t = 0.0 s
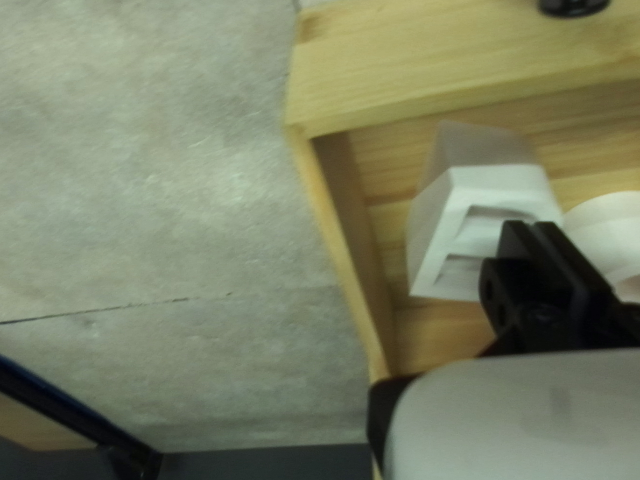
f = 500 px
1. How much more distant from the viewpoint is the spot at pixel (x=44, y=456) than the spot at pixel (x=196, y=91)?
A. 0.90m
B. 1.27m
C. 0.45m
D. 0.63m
C
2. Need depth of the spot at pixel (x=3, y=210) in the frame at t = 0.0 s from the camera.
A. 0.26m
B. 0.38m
A
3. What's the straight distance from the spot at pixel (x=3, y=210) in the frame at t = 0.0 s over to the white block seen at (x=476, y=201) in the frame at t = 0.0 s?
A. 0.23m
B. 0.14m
A
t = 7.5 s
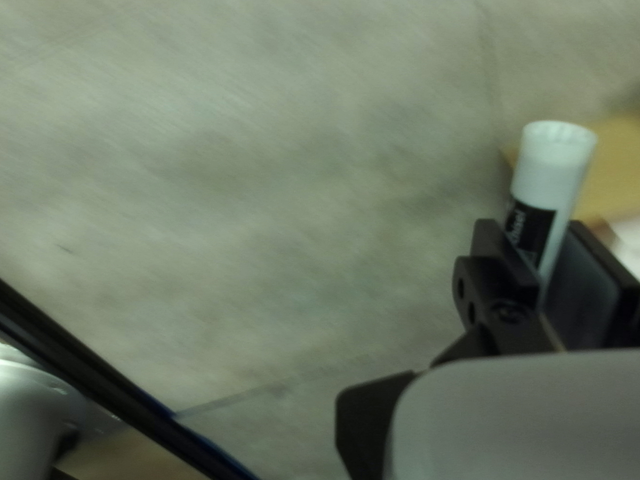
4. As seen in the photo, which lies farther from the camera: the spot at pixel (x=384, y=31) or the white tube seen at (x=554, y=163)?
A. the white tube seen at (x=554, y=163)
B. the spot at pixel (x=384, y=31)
B
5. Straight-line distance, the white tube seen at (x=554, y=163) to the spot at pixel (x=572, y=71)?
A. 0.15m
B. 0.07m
A
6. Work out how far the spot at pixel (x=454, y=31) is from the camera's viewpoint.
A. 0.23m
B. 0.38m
A
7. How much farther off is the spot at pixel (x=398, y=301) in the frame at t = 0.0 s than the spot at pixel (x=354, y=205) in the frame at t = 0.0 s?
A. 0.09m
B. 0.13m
A
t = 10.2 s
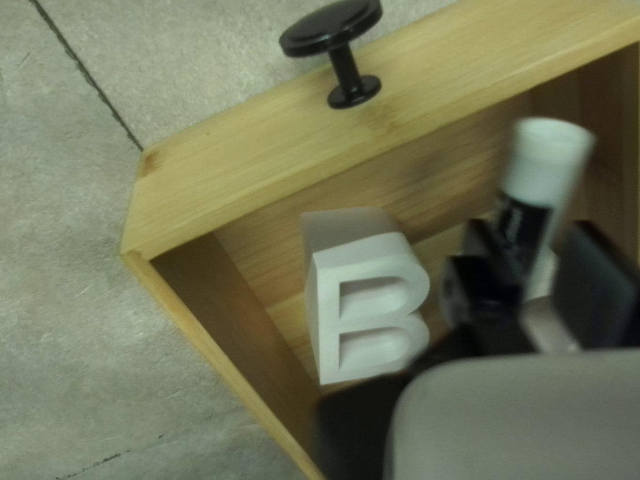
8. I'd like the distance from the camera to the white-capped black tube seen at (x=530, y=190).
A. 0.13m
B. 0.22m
A
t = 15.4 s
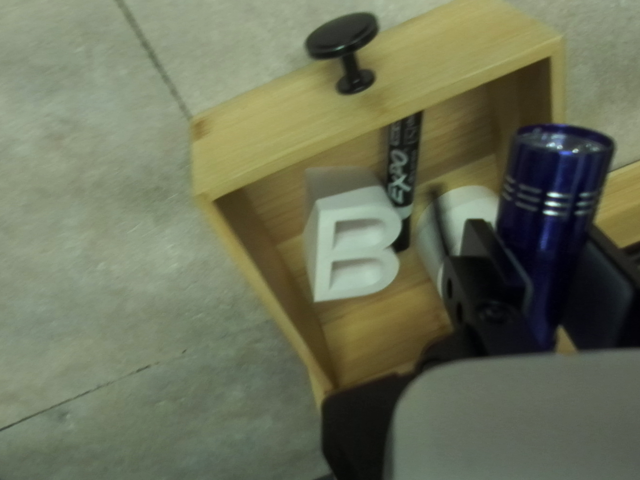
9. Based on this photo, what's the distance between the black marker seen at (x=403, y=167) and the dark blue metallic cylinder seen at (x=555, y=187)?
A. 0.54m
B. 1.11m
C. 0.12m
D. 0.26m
C
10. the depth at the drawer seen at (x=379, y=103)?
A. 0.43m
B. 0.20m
B
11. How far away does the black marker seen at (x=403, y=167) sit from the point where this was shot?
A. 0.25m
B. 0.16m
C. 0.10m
A
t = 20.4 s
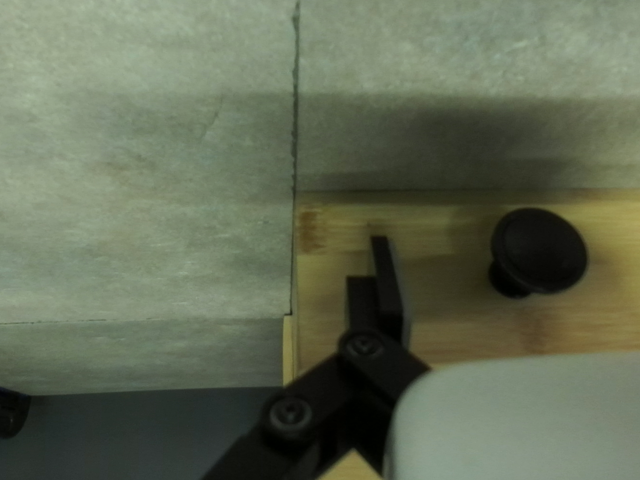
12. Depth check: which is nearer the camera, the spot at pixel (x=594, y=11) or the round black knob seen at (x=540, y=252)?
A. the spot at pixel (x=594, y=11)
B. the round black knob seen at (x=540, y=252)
A
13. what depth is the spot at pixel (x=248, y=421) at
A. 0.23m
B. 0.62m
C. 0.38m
B
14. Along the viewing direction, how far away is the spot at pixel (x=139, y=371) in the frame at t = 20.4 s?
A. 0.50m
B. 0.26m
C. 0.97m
A
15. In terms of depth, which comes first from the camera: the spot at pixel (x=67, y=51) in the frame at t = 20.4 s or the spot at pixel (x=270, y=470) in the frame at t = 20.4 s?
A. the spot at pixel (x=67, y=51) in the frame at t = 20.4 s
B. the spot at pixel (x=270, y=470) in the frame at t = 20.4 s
B
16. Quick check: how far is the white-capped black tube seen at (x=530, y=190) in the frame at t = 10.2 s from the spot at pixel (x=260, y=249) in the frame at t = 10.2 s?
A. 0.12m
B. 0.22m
A
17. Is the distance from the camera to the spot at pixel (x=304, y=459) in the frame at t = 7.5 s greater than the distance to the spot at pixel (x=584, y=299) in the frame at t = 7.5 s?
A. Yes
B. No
A
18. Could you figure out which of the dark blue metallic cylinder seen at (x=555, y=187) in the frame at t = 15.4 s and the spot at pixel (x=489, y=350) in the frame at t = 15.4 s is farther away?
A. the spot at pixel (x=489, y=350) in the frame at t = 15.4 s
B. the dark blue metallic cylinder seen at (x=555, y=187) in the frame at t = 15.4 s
B
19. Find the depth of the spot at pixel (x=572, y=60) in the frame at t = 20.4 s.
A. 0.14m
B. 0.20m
A
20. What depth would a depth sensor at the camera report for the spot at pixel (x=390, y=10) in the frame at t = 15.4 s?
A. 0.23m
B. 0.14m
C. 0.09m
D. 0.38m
A
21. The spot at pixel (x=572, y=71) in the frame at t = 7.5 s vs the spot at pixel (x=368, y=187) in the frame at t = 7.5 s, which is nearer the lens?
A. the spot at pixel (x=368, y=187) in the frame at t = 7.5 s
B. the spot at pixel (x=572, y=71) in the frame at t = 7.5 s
B
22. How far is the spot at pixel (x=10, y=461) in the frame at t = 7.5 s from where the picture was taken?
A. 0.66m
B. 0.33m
B
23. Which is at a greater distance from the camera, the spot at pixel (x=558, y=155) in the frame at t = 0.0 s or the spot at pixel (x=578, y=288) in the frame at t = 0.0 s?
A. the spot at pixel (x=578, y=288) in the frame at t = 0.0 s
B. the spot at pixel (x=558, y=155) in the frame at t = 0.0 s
B
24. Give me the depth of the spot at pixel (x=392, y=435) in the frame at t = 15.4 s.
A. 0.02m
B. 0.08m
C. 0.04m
B
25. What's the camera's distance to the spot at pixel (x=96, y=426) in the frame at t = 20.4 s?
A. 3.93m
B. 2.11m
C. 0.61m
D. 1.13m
C
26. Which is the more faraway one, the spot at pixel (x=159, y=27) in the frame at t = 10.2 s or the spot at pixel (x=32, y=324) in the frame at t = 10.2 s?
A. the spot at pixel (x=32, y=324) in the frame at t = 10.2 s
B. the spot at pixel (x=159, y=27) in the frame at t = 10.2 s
A
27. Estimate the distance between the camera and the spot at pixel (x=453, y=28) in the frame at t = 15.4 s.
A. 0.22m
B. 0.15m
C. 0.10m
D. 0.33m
A
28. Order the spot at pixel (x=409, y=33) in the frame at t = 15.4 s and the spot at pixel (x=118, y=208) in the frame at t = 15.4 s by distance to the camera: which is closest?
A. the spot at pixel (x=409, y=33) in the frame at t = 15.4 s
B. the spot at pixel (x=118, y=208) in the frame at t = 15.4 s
A
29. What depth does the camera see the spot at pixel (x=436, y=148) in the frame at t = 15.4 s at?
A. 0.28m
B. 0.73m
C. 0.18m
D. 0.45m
A
